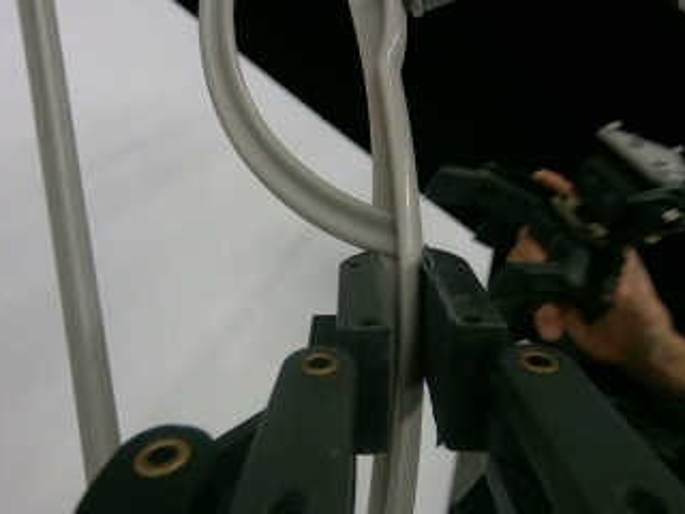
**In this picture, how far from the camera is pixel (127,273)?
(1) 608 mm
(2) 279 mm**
2

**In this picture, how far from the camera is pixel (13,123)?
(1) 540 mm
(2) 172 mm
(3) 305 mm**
3

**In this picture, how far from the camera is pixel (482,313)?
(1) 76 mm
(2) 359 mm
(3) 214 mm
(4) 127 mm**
1

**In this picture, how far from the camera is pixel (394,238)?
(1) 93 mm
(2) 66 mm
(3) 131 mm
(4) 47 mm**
1

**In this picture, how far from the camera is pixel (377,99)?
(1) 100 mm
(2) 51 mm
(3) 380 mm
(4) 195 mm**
1

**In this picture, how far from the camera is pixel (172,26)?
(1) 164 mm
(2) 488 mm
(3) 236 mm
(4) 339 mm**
2

